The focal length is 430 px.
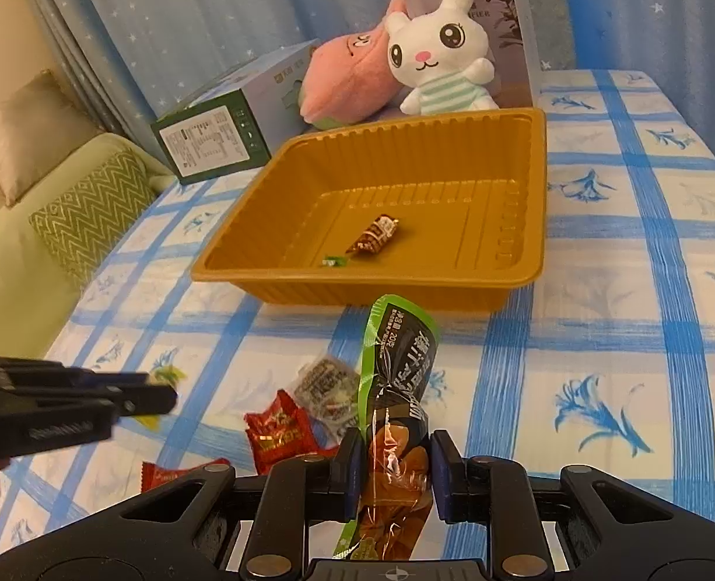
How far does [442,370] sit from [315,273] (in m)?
0.106

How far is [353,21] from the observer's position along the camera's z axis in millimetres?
745

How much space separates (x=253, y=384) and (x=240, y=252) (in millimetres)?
124

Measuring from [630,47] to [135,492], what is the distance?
86.0cm

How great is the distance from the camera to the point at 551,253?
315 millimetres

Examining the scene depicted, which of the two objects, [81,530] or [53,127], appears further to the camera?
[53,127]

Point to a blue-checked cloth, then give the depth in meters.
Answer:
[659,340], 0.231 meters

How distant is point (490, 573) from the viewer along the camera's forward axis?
0.053 metres

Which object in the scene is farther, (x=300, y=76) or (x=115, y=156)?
(x=115, y=156)

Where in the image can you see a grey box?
[490,25]

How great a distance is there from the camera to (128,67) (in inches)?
46.01

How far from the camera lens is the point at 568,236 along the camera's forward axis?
12.65 inches

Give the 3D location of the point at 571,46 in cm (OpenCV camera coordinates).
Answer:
(33.4, -41.0, 57.0)

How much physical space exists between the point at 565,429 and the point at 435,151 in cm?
28.6

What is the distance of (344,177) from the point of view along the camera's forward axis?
0.460 meters

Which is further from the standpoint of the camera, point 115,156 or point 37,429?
point 115,156

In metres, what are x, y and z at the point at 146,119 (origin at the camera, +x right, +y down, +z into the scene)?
(-0.745, -0.613, 1.326)

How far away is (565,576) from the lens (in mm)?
48

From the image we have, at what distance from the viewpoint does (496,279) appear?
23.4 cm
